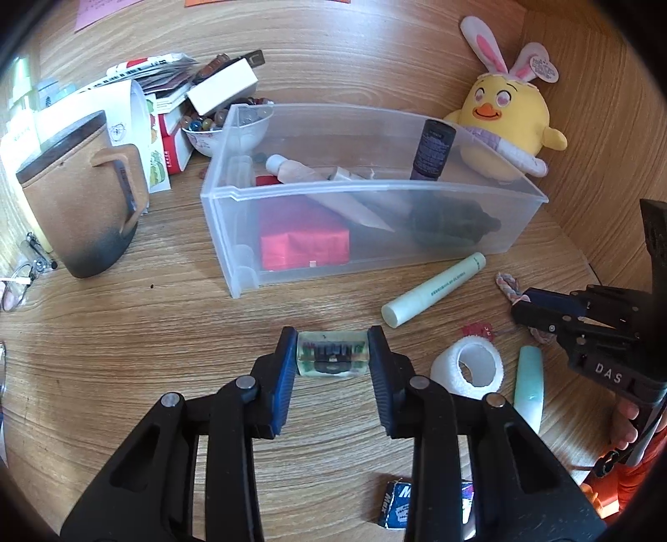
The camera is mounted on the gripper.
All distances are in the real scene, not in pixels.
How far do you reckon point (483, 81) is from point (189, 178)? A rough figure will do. 42 centimeters.
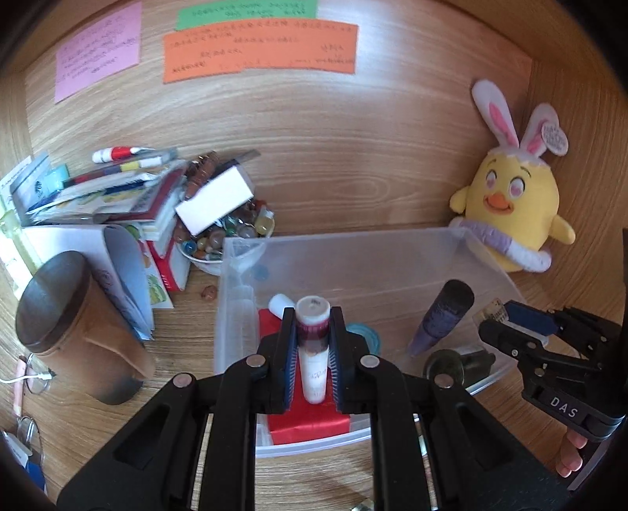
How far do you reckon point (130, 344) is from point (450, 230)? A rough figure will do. 30 centimeters.
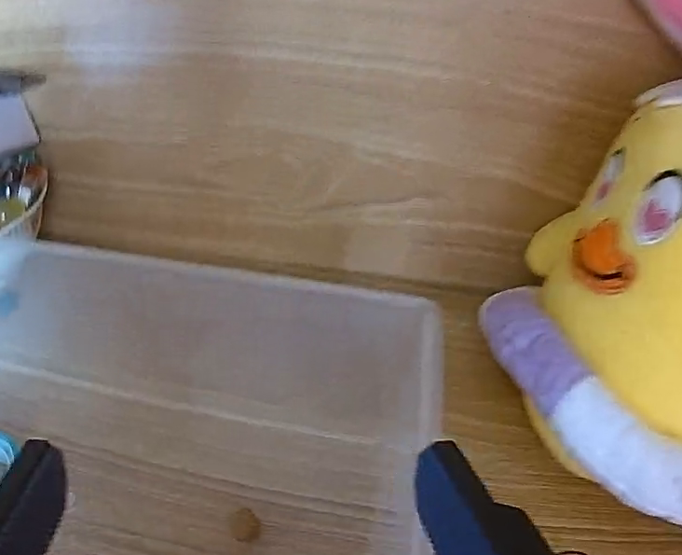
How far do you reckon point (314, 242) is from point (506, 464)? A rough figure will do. 17 centimeters.
